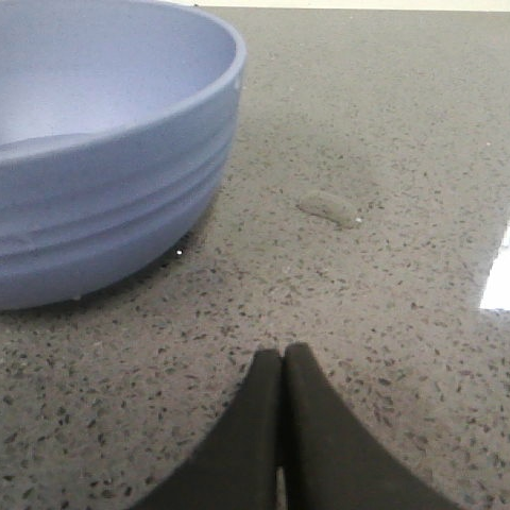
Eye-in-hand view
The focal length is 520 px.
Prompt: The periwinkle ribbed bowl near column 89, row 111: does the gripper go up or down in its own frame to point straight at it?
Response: up

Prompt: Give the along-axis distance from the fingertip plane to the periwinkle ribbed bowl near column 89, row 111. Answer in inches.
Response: roughly 6.0 in

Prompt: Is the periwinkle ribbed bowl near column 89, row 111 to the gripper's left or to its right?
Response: left

